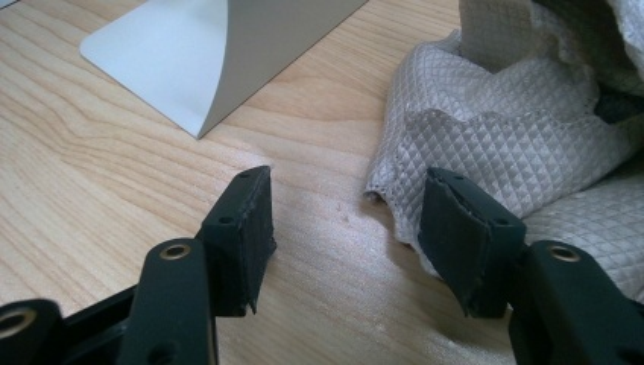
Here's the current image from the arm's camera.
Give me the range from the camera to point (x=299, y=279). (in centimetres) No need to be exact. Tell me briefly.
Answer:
The camera is 10 cm from point (x=299, y=279).
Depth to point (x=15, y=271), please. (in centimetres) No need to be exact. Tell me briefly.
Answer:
Somewhere near 10 cm.
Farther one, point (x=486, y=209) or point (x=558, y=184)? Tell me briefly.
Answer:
Farther: point (x=558, y=184)
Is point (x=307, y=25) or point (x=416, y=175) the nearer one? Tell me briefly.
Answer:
Point (x=416, y=175).
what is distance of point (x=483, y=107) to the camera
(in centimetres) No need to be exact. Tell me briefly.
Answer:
It's 10 cm away.
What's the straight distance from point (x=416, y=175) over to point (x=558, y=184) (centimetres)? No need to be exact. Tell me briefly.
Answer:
My estimate is 4 cm.
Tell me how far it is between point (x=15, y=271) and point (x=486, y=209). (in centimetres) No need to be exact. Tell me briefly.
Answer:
That's roughly 13 cm.
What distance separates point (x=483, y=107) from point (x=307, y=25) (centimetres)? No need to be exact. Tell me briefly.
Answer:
I'd say 8 cm.
